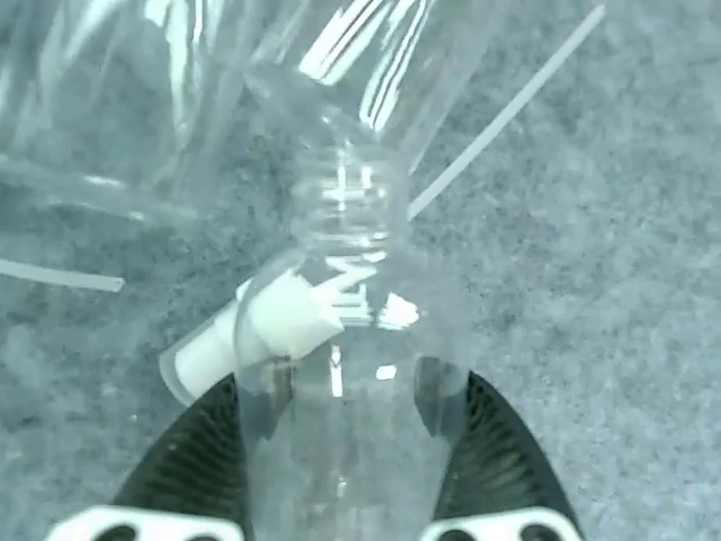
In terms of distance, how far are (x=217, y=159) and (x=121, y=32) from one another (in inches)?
1.47

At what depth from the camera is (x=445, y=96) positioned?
130 mm

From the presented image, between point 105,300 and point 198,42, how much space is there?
6.6 cm

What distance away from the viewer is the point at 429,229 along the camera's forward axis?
0.130 meters

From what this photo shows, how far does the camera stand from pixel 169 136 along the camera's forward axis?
0.123 metres

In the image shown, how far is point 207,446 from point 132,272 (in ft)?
0.166

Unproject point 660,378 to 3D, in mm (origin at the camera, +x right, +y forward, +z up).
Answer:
(78, 138, -29)

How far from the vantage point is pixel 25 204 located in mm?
119

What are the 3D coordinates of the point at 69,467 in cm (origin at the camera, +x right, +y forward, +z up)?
(-7.1, 11.9, -4.6)

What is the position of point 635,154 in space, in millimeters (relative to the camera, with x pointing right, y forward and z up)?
(70, 137, 31)

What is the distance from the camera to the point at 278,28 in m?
0.125

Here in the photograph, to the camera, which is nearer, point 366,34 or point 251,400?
point 251,400

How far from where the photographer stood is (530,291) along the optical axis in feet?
0.436

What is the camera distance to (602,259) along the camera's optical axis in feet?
0.445

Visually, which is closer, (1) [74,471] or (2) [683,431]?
(1) [74,471]

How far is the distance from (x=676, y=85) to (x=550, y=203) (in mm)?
50

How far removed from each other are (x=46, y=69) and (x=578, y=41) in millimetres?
133

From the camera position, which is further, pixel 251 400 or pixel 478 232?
pixel 478 232

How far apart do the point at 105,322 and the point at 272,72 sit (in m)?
0.072

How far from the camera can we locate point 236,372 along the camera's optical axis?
108mm

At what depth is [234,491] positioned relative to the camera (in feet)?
0.283
